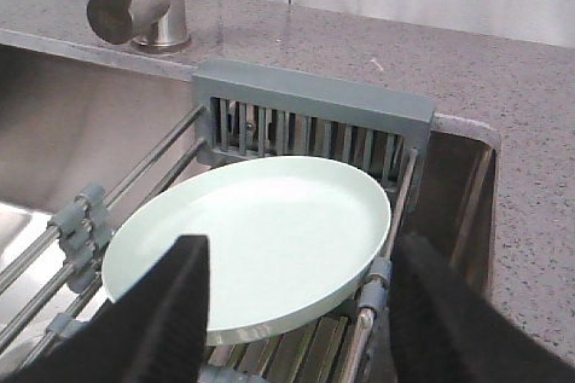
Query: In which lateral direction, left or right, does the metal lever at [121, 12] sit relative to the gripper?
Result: Left, no doubt.
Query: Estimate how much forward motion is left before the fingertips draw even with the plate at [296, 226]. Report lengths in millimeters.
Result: I'd say 252 millimeters.
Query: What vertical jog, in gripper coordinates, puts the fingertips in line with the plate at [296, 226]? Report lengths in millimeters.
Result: It's 138 millimeters down in the gripper's frame.
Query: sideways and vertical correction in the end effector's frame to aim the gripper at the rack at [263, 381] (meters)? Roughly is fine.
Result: You'd move 0.02 meters to the left and 0.17 meters down.
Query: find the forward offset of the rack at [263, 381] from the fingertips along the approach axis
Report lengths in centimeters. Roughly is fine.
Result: 15 centimeters.
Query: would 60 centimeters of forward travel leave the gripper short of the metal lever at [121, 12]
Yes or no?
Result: no
